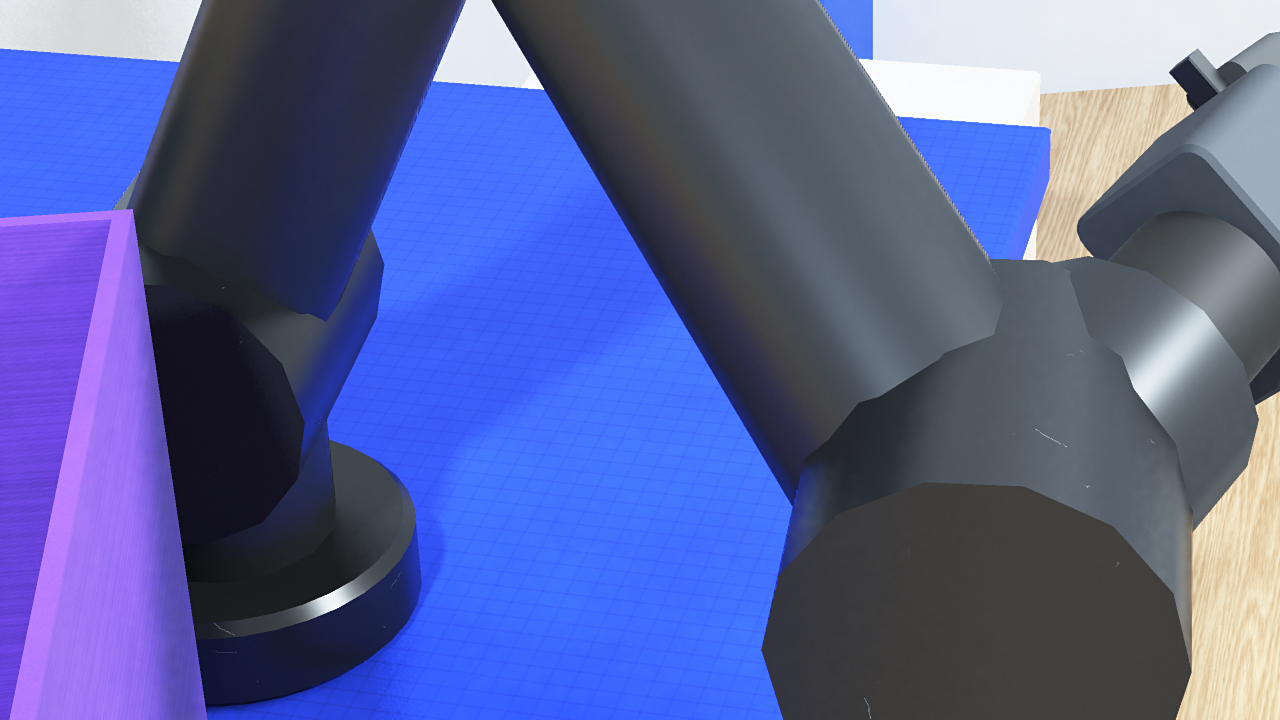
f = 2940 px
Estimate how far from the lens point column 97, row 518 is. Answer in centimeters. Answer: 74.6 centimetres
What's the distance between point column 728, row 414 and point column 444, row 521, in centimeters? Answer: 12.9 centimetres
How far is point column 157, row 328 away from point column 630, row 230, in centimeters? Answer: 21.7 centimetres
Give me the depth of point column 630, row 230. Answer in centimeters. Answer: 79.2 centimetres
